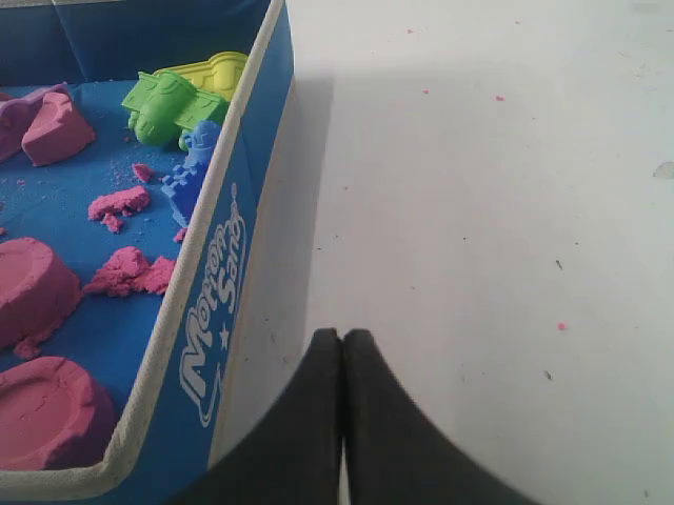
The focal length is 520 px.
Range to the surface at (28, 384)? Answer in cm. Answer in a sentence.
The distance between the lens and the surface at (28, 384) is 24.9 cm.
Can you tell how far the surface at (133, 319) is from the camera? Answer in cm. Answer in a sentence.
Measured from the camera, the surface at (133, 319) is 30.5 cm away.
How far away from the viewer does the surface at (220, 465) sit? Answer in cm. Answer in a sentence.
The surface at (220, 465) appears at a camera distance of 6.8 cm.
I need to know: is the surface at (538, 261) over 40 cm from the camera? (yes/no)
no
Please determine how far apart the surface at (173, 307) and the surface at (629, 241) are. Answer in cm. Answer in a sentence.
The vector from the surface at (173, 307) to the surface at (629, 241) has a length of 26.2 cm.
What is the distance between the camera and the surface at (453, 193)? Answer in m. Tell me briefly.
The surface at (453, 193) is at a depth of 0.353 m.
